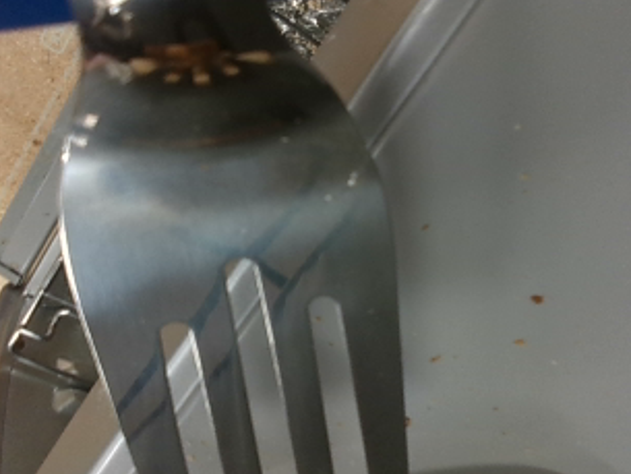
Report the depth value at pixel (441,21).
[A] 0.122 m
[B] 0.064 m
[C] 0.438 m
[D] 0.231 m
[A] 0.122 m
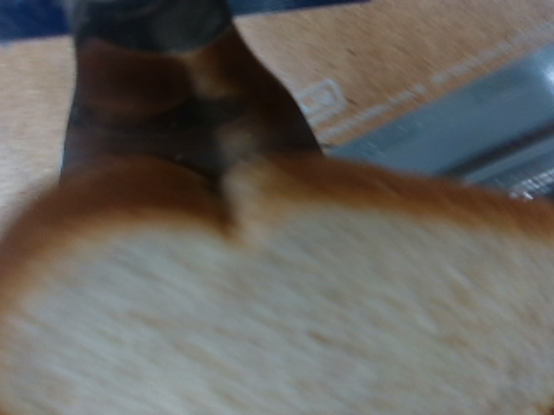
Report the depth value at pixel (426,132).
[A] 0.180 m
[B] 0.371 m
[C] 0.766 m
[A] 0.180 m
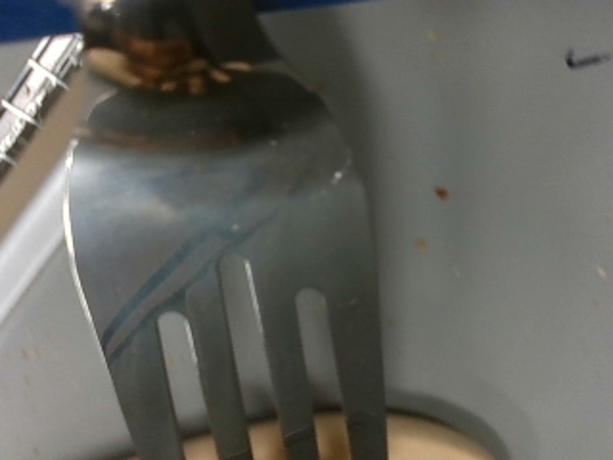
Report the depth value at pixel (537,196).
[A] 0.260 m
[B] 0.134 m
[B] 0.134 m
